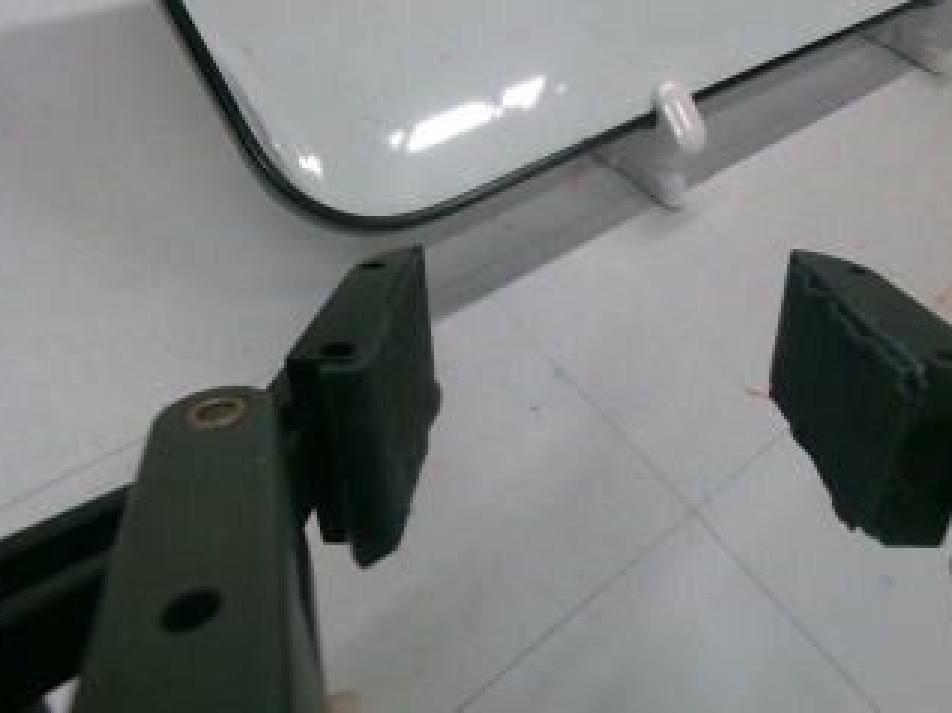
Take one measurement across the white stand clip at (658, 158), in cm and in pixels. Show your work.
Physical size: about 3.1 cm
Opposite edges: (635, 183), (699, 115)
Size in pixels = sqrt((699 - 635)^2 + (183 - 115)^2) = 93 px
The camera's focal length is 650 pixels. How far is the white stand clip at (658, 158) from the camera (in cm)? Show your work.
Depth = focal length * physical size / size in pixels = 650 * 3.1 / 93 = 21.7 cm
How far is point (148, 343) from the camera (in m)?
0.168
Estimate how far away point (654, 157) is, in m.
0.208
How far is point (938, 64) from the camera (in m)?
0.293
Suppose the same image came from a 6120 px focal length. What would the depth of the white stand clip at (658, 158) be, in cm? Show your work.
Depth = focal length * physical size / size in pixels = 6120 * 3.1 / 93 = 204.0 cm
